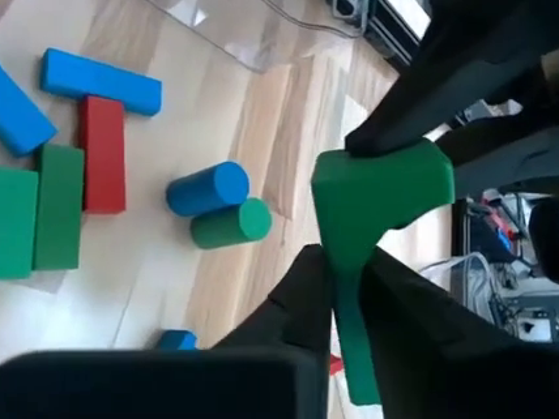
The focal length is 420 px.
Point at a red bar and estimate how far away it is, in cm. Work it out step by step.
Position in the image: (99, 111)
Opposite edges: (100, 98), (103, 213)
Span in pixels = sqrt((103 - 100)**2 + (213 - 98)**2) = 115 px
Physical span ~ 7.5 cm
Distance from the camera = focal length * physical span / span in pixels = 420 * 7.5 / 115 = 27.4 cm
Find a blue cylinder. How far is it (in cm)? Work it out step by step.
Position in the image: (213, 189)
Opposite edges: (202, 171), (213, 211)
Span in pixels = sqrt((213 - 202)**2 + (211 - 171)**2) = 41 px
Physical span ~ 2.8 cm
Distance from the camera = focal length * physical span / span in pixels = 420 * 2.8 / 41 = 28.7 cm
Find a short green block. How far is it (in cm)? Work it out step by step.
Position in the image: (59, 159)
Opposite edges: (56, 269), (62, 146)
Span in pixels = sqrt((62 - 56)**2 + (269 - 146)**2) = 123 px
Physical span ~ 7.2 cm
Distance from the camera = focal length * physical span / span in pixels = 420 * 7.2 / 123 = 24.6 cm
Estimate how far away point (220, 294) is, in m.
0.33
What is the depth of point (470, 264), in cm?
61.7
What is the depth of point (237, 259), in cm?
34.6
